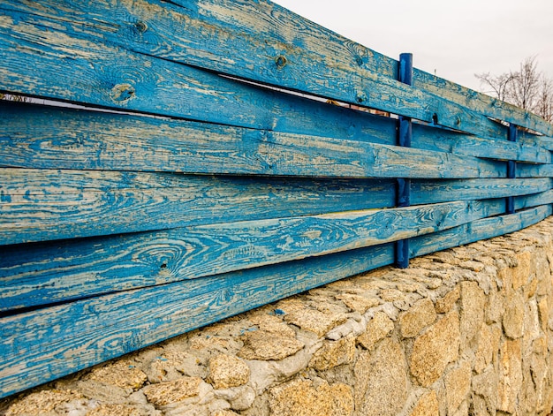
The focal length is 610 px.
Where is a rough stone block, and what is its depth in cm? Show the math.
Pixel: (435, 350)
Edge pixels: (418, 381), (457, 313)
Span in pixels = √((457 - 418)² + (381 - 313)²) = 78 px
Actual span ≈ 33.0 cm
Depth = focal length · actual span / span in pixels = 610 · 33.0 / 78 = 258.1 cm
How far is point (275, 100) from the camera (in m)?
2.177
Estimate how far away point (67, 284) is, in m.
1.778
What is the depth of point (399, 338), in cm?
238.5
